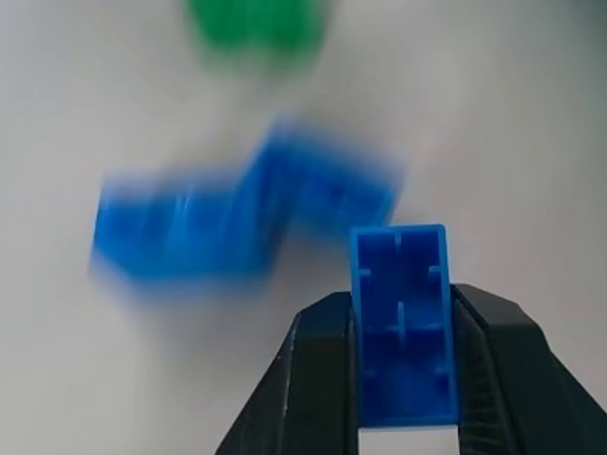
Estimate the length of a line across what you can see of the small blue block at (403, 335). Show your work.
True size ≈ 3.1 cm
Endpoints: (397, 226), (409, 426)
Apparent size = √((409 − 397)² + (426 − 226)²) = 200 px
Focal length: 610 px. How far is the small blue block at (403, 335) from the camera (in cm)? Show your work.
Depth = focal length × true size ÷ apparent size = 610 × 3.1 ÷ 200 = 9.5 cm
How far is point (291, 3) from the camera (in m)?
0.155
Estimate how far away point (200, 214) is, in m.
0.122
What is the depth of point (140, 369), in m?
0.134
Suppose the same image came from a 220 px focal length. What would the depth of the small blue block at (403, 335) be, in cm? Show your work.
Depth = focal length × true size ÷ apparent size = 220 × 3.1 ÷ 200 = 3.4 cm
